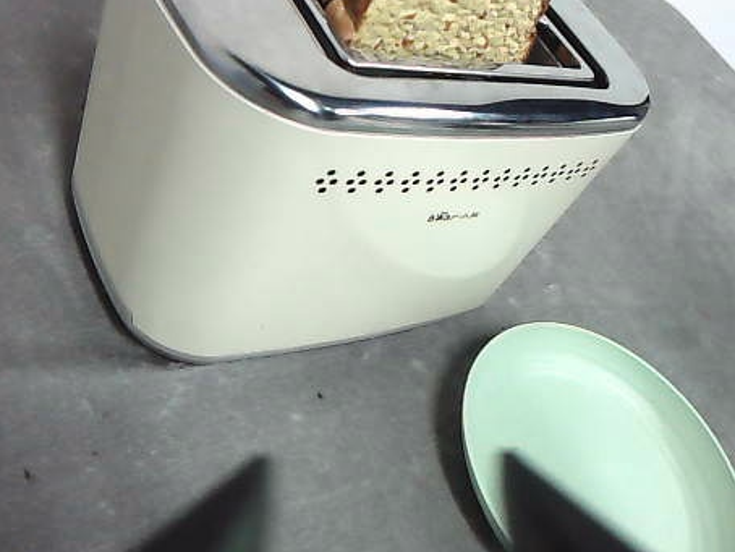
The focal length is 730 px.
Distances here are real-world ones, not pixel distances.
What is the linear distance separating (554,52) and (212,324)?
0.706 feet

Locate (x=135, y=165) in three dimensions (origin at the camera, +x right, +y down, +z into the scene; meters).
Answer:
(-0.097, -0.046, 0.313)

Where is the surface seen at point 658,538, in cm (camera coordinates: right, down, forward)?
(17.5, 15.8, 43.6)

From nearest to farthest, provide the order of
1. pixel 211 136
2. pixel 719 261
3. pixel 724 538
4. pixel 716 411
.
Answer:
pixel 211 136 → pixel 724 538 → pixel 716 411 → pixel 719 261

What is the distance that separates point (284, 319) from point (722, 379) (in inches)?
15.38

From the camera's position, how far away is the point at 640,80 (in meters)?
0.382

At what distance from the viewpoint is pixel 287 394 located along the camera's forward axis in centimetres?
39.4

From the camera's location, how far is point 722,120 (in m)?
0.922

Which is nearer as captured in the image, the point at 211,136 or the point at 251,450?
the point at 211,136

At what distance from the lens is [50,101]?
1.506ft

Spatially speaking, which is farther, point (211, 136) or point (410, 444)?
point (410, 444)

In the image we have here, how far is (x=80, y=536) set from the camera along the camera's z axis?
30.7 centimetres

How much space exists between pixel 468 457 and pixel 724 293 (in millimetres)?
387

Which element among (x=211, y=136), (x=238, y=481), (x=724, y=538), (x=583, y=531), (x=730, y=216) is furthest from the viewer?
(x=730, y=216)

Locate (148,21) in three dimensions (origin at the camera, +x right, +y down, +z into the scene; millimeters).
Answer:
(-80, -93, 274)

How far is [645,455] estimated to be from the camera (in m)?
0.476

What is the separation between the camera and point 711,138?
87.1 centimetres

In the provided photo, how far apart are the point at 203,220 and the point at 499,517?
8.41 inches

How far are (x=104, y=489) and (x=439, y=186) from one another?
19.7 cm

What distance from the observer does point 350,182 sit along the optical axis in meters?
0.286

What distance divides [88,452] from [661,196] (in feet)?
1.941

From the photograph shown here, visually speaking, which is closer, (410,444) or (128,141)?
(128,141)

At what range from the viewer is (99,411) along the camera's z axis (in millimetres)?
345
